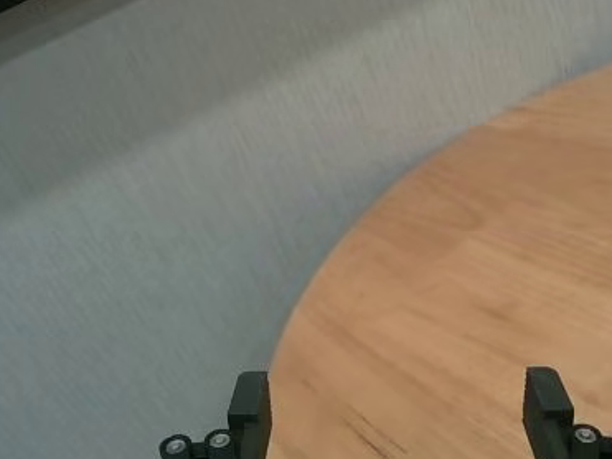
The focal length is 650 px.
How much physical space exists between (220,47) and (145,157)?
0.10 metres

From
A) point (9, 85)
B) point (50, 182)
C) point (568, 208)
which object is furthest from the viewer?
point (50, 182)

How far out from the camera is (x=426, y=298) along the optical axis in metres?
0.40

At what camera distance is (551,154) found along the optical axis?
18.53 inches

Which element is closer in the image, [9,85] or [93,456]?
[9,85]

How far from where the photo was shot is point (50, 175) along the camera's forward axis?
47.2 centimetres

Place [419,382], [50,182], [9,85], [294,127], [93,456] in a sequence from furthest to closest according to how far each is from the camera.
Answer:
[93,456] > [294,127] > [50,182] > [9,85] > [419,382]

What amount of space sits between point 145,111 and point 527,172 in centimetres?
28.1

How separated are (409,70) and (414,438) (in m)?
0.31

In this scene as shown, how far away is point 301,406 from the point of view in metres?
0.37

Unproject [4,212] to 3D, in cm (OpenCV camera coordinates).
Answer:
(-21.2, -1.3, 47.3)

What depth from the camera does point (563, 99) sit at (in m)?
0.53

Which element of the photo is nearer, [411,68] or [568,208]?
[568,208]

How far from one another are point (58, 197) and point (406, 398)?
0.29m

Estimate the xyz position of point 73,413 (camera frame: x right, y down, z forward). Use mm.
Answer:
(-191, 152, 554)

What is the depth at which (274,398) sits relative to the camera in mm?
384

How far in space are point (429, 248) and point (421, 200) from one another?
65 millimetres

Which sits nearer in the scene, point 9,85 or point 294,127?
point 9,85

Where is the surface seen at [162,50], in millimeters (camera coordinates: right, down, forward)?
(-100, -126, 459)

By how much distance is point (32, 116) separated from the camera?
1.485 ft

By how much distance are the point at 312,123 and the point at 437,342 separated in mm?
220

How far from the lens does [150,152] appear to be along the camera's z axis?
1.594 ft

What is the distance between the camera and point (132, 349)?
0.55 meters
